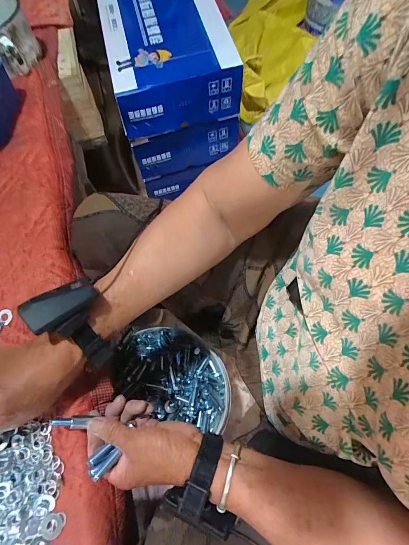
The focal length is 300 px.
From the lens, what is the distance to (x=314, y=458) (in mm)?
352

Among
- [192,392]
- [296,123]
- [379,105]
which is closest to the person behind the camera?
[379,105]

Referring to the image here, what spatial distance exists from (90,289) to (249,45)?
1321 mm

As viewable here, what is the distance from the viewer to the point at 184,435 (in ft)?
0.990

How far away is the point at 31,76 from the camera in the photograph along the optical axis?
0.538 meters

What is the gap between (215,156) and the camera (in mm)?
893

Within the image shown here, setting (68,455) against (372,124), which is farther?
(68,455)

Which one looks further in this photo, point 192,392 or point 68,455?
point 192,392

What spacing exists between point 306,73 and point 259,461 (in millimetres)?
347

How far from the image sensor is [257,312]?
16.30 inches

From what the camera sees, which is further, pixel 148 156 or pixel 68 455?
pixel 148 156

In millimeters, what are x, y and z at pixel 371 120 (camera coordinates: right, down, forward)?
(108, -97, 211)

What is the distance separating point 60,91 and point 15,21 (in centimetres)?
10.7

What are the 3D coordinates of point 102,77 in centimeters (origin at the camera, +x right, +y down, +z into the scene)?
(-48.8, -91.2, 146.7)

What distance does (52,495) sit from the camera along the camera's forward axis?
286mm

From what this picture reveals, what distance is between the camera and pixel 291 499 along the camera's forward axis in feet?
0.849

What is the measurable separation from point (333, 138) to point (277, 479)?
0.303m

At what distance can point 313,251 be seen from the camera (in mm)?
286

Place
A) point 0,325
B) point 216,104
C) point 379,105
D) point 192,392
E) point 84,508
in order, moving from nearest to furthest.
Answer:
point 379,105
point 84,508
point 0,325
point 192,392
point 216,104

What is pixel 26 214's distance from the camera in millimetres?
436

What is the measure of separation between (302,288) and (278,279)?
76 mm

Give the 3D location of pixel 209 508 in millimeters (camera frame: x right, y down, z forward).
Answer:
(4, 234, 276)

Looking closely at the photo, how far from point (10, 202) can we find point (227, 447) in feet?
1.501
